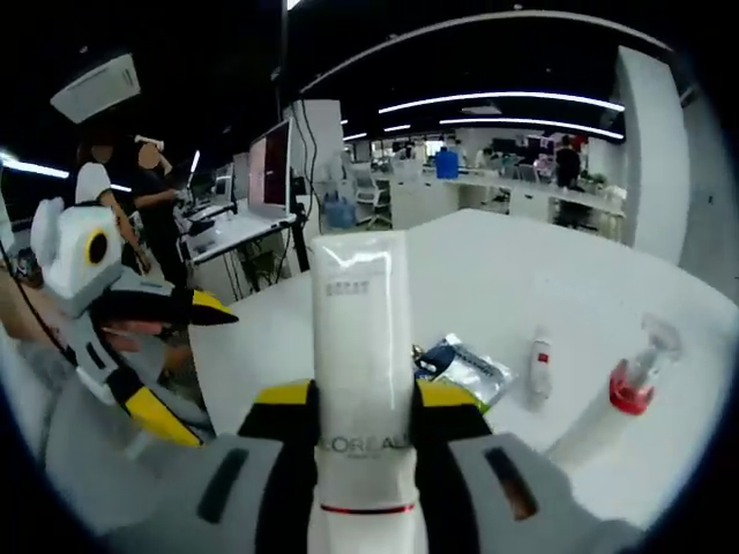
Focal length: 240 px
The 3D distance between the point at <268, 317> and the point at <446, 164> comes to 9.3 ft.
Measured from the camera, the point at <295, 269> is 7.1 ft away.
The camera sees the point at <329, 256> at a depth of 0.4 ft.
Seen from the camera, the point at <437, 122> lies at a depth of 15.4 ft.
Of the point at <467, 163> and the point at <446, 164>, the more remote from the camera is the point at <467, 163>.
